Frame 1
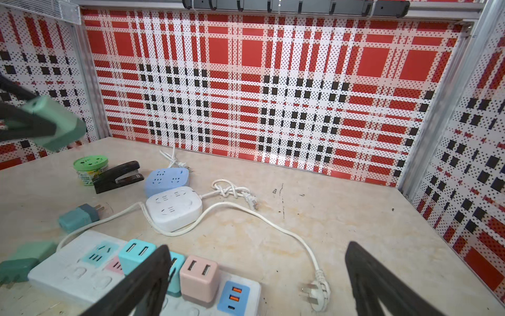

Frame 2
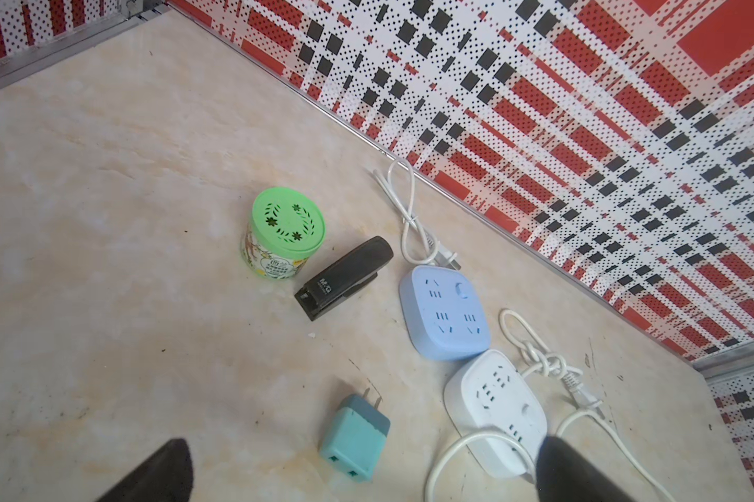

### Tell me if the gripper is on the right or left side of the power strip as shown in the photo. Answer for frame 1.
right

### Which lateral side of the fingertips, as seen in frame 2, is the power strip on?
right

